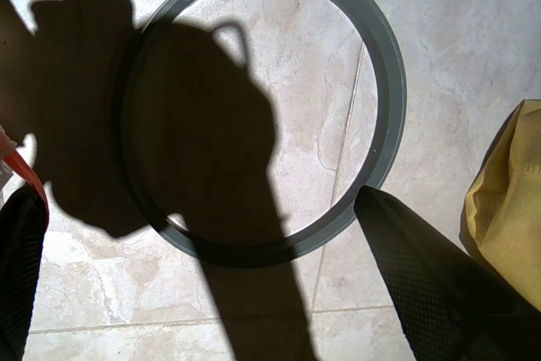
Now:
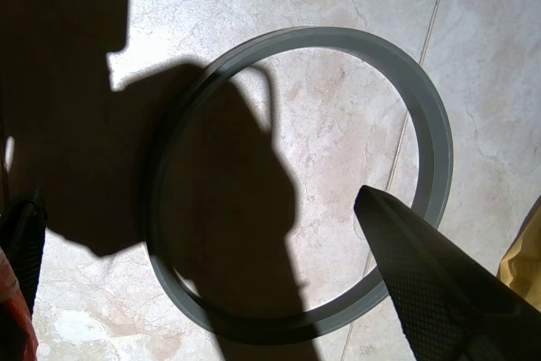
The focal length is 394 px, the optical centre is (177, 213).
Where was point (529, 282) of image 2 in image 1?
[492, 213]
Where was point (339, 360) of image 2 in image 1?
[312, 291]
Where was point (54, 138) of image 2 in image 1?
[33, 64]
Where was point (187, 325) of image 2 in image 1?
[163, 249]
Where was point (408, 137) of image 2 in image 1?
[365, 68]
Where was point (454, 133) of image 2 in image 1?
[410, 64]
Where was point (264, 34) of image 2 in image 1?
out of view
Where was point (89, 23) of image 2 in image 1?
out of view
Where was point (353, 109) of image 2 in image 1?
[309, 39]
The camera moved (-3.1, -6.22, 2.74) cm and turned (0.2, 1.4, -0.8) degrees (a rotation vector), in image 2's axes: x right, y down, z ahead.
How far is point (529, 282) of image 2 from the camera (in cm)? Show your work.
Same point in image 1: (492, 213)
Lens distortion: too large to triangulate
Depth by eye ≈ 37.7 cm
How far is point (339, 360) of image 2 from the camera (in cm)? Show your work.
Same point in image 1: (312, 291)
Lens distortion: small
Without the rotation = (312, 291) rotated by (-0.2, -1.4, 0.8) degrees = (300, 294)
Disparity in y = 294 - 360 = -66 px
Pixels from centre = 294 - 213 = 81 px
Depth = (focal length * move down - pixels from centre * move ahead) / disparity = (394 * (-6.22) - 81 * 2.74) / (-66) = (-2450.68 - 221.94) / (-66) = -2672.62 / (-66) = 40.5 cm
